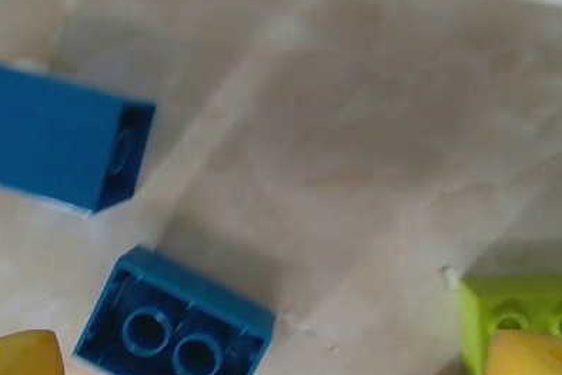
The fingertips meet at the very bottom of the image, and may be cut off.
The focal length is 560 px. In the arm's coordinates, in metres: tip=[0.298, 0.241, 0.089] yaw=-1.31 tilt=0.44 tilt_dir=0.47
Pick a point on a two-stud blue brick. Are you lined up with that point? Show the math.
Two-stud blue brick: pixel (179, 338)
Where the gripper would land: (298, 256)
Offset right in the image ≈ -0.035 m
Offset up in the image ≈ -0.022 m
Image right, in the arm's axes = (cos(yaw), sin(yaw)) = (cos(-1.31), sin(-1.31)) = (0.258, -0.966)
Image up, in the arm's axes = (-sin(yaw), cos(yaw)) = (0.966, 0.258)
Move = offset right * image right + offset up * image up = -0.035 * (0.258, -0.966) + (-0.022) * (0.966, 0.258) = (-0.030, 0.028) m
Target = tip + move = (0.298, 0.241) + (-0.030, 0.028) = (0.268, 0.269) m
Length of the move = sqrt((-0.030)^2 + 0.028^2) = 0.041 m
Lined up (within 0.02 m)? 0.041 >= 0.02, so no
